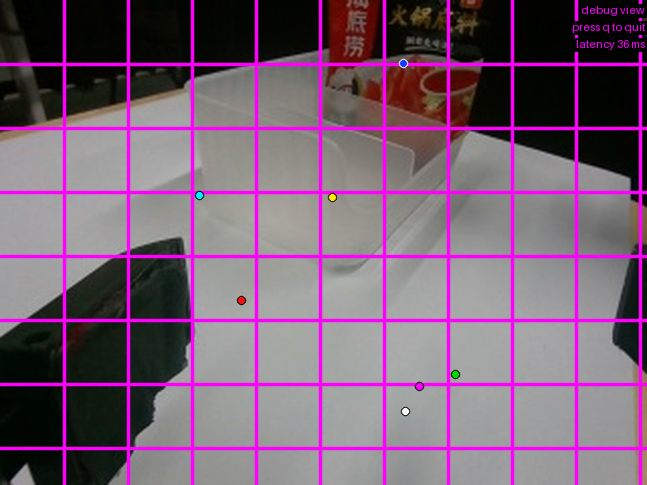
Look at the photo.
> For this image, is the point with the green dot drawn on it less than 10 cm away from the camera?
no
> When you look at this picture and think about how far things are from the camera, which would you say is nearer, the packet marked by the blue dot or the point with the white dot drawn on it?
the point with the white dot drawn on it
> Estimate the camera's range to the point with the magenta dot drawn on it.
approximately 22.0 cm
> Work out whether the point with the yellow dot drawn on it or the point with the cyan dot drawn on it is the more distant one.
the point with the cyan dot drawn on it
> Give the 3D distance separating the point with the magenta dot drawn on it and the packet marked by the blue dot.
approximately 28.1 cm
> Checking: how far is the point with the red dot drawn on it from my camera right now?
approximately 26.1 cm
